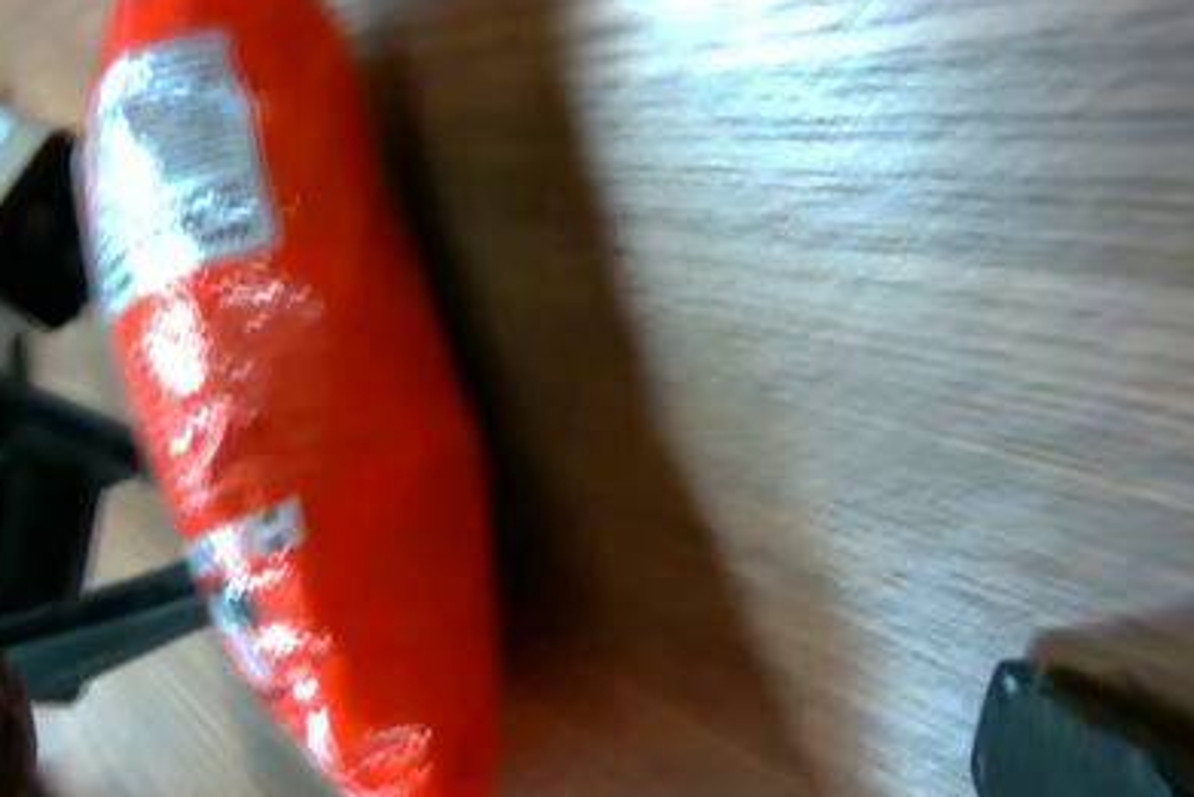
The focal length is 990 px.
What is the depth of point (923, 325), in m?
0.097
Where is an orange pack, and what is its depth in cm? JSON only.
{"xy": [261, 294], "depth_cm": 12.6}
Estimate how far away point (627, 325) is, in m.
0.130
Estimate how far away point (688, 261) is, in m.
0.120
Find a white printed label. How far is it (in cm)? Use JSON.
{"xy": [181, 193], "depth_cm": 12.7}
